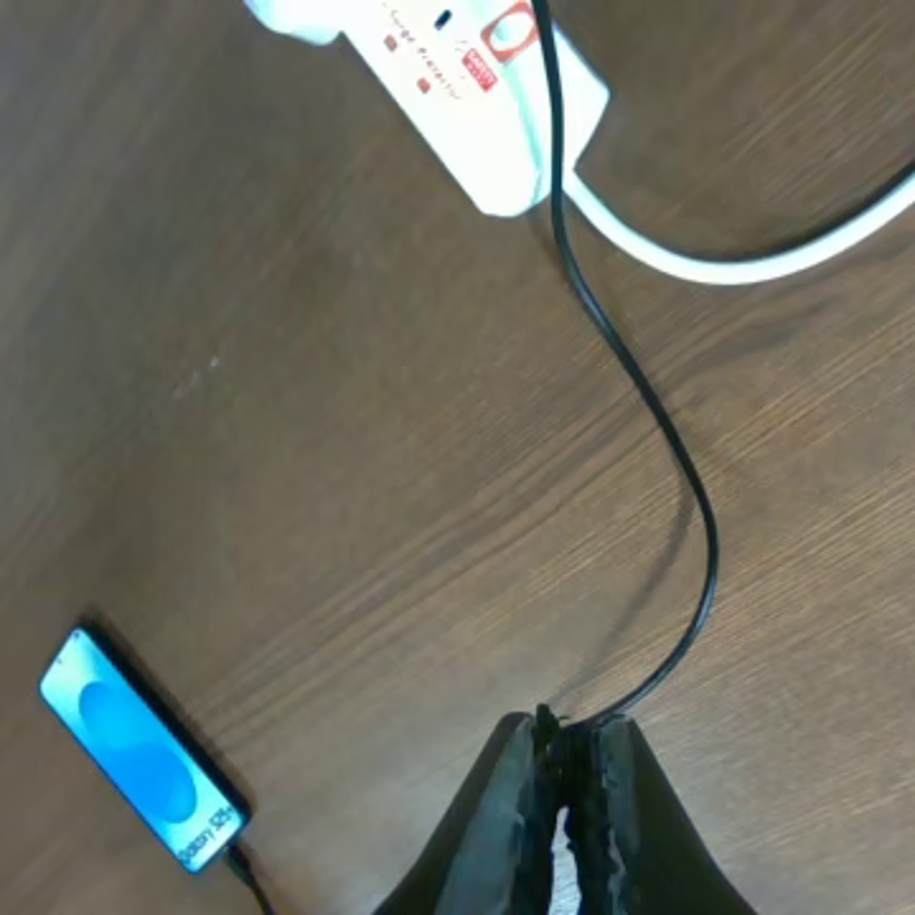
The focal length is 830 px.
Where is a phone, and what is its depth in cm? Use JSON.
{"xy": [128, 728], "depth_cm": 49.6}
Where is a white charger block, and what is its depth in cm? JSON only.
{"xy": [448, 52], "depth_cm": 32.1}
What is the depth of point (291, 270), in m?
0.40
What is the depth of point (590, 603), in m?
0.37
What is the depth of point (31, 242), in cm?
46.0
